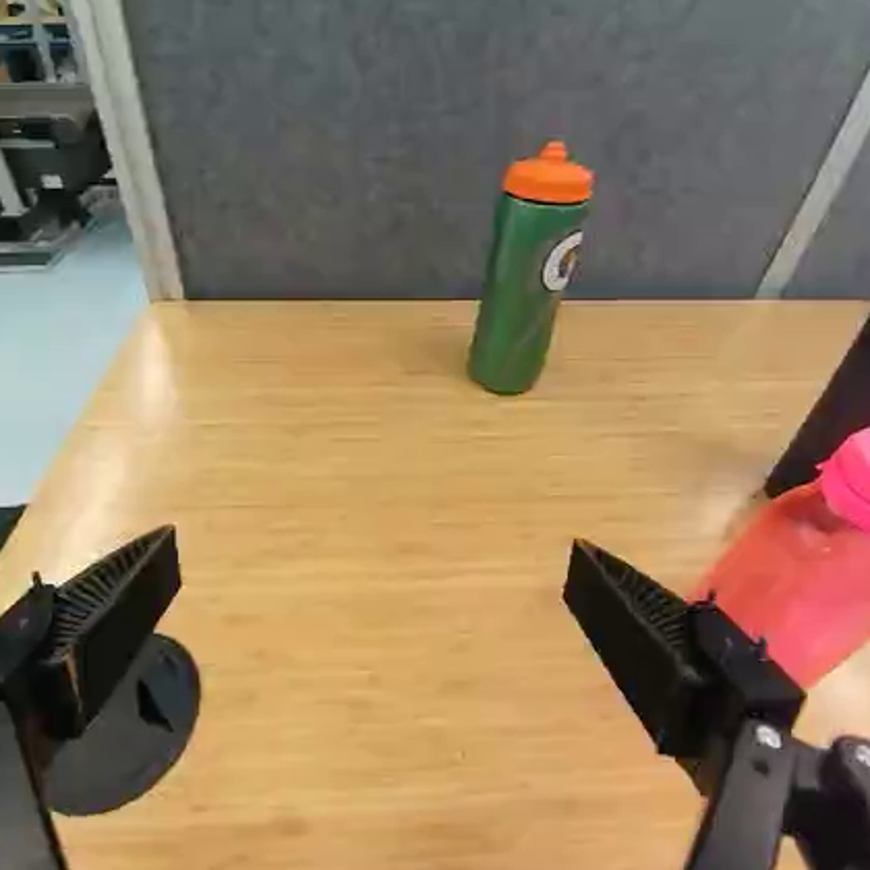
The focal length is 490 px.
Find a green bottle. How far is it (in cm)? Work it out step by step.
Position in the image: (520, 299)
Endpoints: (502, 395), (556, 142)
Apparent size = sqrt((556 - 502)^2 + (395 - 142)^2) = 259 px
Physical size: about 22.2 cm
Distance = focal length * physical size / apparent size = 490 * 22.2 / 259 = 42.0 cm
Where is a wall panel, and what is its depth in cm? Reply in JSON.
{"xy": [516, 40], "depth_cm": 51.4}
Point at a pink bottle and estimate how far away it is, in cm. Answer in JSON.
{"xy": [808, 583], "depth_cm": 21.4}
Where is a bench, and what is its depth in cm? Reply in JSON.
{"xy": [332, 599], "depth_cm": 32.6}
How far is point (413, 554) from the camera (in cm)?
35.6
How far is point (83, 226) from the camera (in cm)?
281.6
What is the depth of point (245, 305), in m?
0.63
